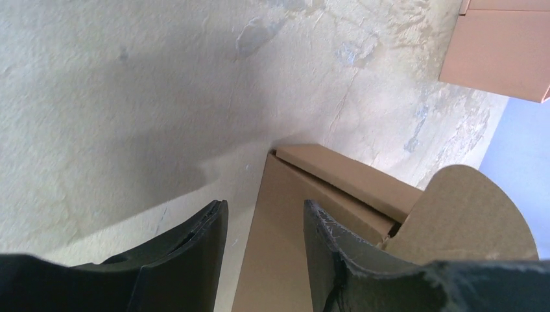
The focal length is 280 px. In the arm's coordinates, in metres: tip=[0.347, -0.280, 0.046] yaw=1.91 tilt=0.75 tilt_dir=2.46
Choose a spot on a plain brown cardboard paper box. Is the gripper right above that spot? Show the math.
Plain brown cardboard paper box: pixel (451, 230)
Where the gripper would land: (232, 179)
Offset right in the image ~ 0.036 m
Offset up in the image ~ 0.016 m (as if seen from straight overhead; perspective puts the point's pixel below the landing spot)
Image right, in the arm's axes = (cos(yaw), sin(yaw)) = (cos(1.91), sin(1.91)) = (-0.333, 0.943)
Image up, in the arm's axes = (-sin(yaw), cos(yaw)) = (-0.943, -0.333)
Move = offset right * image right + offset up * image up = 0.036 * (-0.333, 0.943) + 0.016 * (-0.943, -0.333) = (-0.027, 0.029) m
Goal = tip + move = (0.347, -0.280) + (-0.027, 0.029) = (0.320, -0.251) m
Length of the move = sqrt((-0.027)**2 + 0.029**2) = 0.040 m
Lined up (within 0.02 m)? 0.040 >= 0.02, so no
